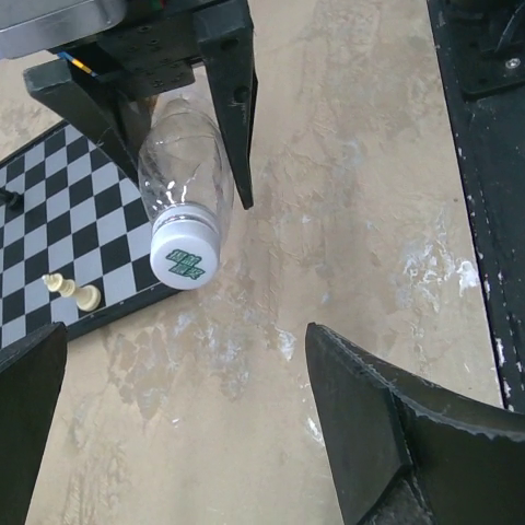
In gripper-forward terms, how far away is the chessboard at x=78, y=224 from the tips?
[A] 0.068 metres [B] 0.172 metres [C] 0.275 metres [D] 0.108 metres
[C]
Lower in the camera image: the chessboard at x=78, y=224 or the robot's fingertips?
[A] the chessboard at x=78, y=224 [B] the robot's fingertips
[B]
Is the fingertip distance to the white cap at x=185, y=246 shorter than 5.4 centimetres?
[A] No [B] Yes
[B]
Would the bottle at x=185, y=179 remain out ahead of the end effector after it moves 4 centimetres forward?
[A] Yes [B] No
[A]
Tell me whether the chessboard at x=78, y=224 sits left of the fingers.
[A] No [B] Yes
[B]
